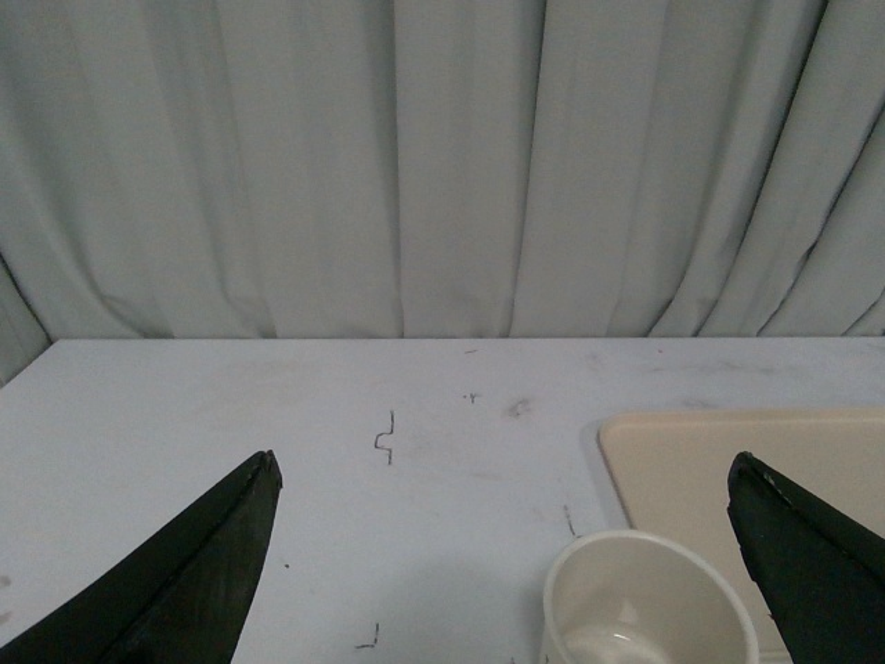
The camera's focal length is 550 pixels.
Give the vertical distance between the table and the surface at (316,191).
Approx. 7.1 inches.
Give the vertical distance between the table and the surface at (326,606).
Approx. 0.0 inches.
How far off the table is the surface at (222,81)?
Approx. 10.8 inches.
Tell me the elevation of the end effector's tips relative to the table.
Approx. 10.1 inches.
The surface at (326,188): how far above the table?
Approx. 7.2 inches.
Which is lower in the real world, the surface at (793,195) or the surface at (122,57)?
The surface at (793,195).
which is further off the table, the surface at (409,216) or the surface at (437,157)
The surface at (437,157).
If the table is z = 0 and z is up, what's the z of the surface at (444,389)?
Approx. 0.0 inches.
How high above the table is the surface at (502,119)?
Approx. 9.6 inches.
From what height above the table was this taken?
Approx. 12.9 inches.
